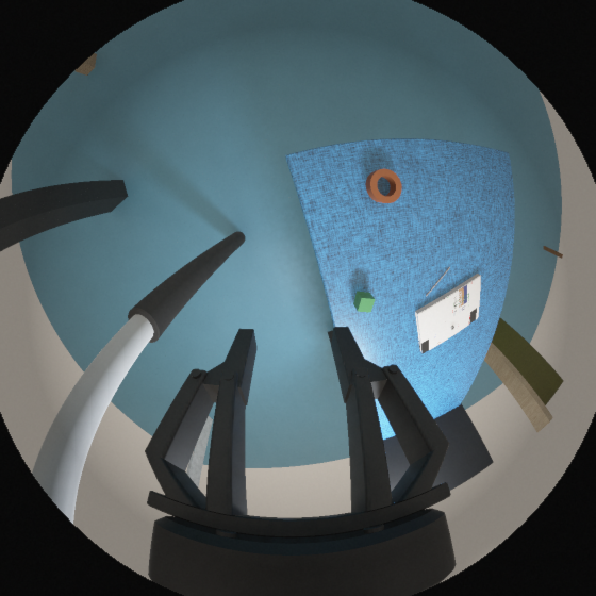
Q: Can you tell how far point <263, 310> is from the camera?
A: Close to 141.0 centimetres.
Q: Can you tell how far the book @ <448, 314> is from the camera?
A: Close to 35.8 centimetres.
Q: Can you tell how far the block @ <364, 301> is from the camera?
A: Close to 31.4 centimetres.
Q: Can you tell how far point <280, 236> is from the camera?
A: Close to 117.7 centimetres.
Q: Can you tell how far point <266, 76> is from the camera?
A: Close to 65.5 centimetres.
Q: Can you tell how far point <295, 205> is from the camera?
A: Close to 109.4 centimetres.
